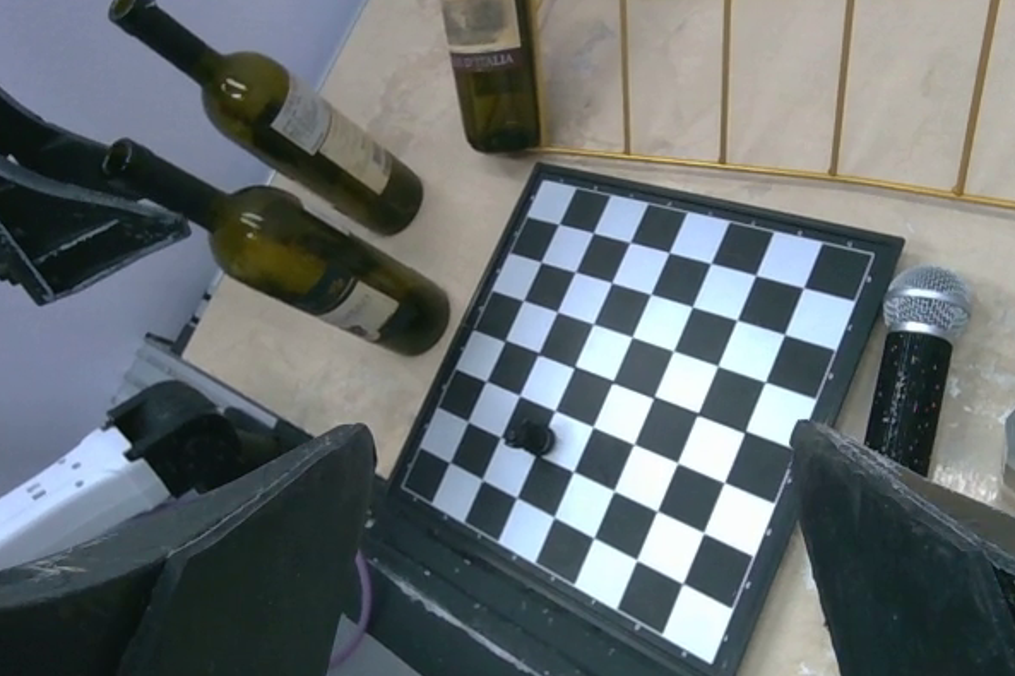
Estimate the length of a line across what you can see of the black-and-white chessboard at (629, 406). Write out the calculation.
Physical size: about 31.0 cm
Edge pixels: (555, 596), (711, 201)
Size in the image = sqrt((711 - 555)^2 + (596 - 201)^2) = 425 px
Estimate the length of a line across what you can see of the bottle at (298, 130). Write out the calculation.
Physical size: about 28.8 cm
Edge pixels: (111, 6), (417, 210)
Size in the image = sqrt((417 - 111)^2 + (210 - 6)^2) = 368 px
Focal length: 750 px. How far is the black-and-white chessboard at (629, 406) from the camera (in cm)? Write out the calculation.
Distance = focal length * physical size / size in the image = 750 * 31.0 / 425 = 54.7 cm
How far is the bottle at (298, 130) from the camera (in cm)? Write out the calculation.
Distance = focal length * physical size / size in the image = 750 * 28.8 / 368 = 58.7 cm
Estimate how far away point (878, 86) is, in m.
0.553
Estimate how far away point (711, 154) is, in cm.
60.0
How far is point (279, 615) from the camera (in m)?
0.111
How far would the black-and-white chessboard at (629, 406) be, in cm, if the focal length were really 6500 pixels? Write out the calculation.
Distance = focal length * physical size / size in the image = 6500 * 31.0 / 425 = 474.1 cm
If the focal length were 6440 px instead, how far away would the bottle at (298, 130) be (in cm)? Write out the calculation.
Distance = focal length * physical size / size in the image = 6440 * 28.8 / 368 = 504.0 cm
